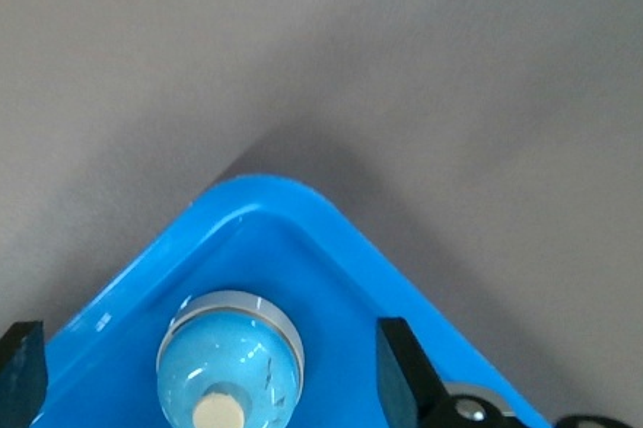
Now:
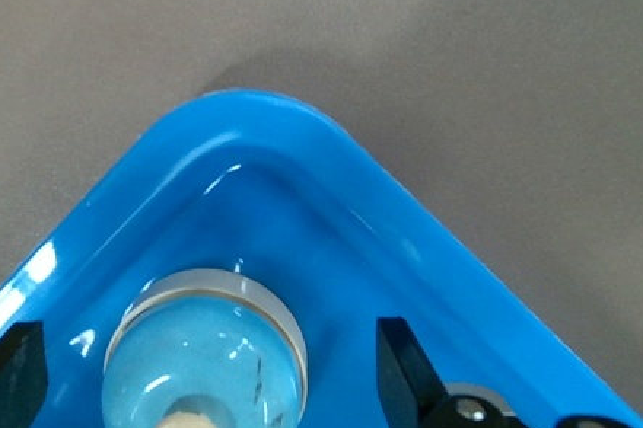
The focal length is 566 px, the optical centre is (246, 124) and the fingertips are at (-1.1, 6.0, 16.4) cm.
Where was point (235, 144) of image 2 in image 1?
[257, 212]
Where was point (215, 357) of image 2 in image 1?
[238, 355]
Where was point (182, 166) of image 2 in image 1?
[218, 227]
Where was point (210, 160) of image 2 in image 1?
[238, 221]
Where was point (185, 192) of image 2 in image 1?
[218, 239]
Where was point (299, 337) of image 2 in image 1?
[298, 341]
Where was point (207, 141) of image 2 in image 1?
[237, 210]
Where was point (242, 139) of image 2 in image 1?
[262, 208]
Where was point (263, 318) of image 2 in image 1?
[271, 328]
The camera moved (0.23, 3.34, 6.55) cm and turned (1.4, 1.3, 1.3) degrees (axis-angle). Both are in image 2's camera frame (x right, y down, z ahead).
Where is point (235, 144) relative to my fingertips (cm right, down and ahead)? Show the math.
Match in image 1: (257, 212)
Lens distortion: small
Without the rotation = (257, 212) rotated by (-1.4, -1.3, -1.3) degrees = (246, 226)
Shift in y = 226 − 144 = 82 px
Pixels from centre = 226 − 124 = 102 px
Depth = (focal length × move down − pixels from centre × move ahead) / shift = (566 × 3.34 − 102 × 6.55) / 82 = (1890.44 − 668.1) / 82 = 1222.34 / 82 = 14.9 cm
Right of the camera = (x − centre x) × depth / focal length = (235 − 246) × 14.9 / 566 = -0.3 cm
Down from the camera = (y − centre y) × depth / focal length = (144 − 124) × 14.9 / 566 = 0.5 cm
Offset = (right, down, depth) − fingertips = (-0.3, 0.5, 14.9) − (-1.1, 6.0, 16.4) = (0.8, -5.5, -1.5) cm
Between the fingers? no
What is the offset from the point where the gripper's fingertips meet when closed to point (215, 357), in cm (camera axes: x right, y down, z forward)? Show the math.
Match in image 1: (238, 355)
Lens distortion: small
Without the rotation = (238, 355) rotated by (-1.4, -1.3, -1.3) degrees = (230, 372)
Shift in x = 230 − 215 = 15 px
Pixels from centre = 230 − 246 = -16 px
Depth = (focal length × move right − pixels from centre × move ahead) / shift = (566 × 0.23 − (-16) × 6.55) / 15 = (130.18 − (-104.8)) / 15 = 234.98 / 15 = 15.7 cm
Right of the camera = (x − centre x) × depth / focal length = (215 − 246) × 15.7 / 566 = -0.9 cm
Down from the camera = (y − centre y) × depth / focal length = (357 − 124) × 15.7 / 566 = 6.5 cm
Offset = (right, down, depth) − fingertips = (-0.9, 6.5, 15.7) − (-1.1, 6.0, 16.4) = (0.2, 0.5, -0.7) cm
Between the fingers? yes
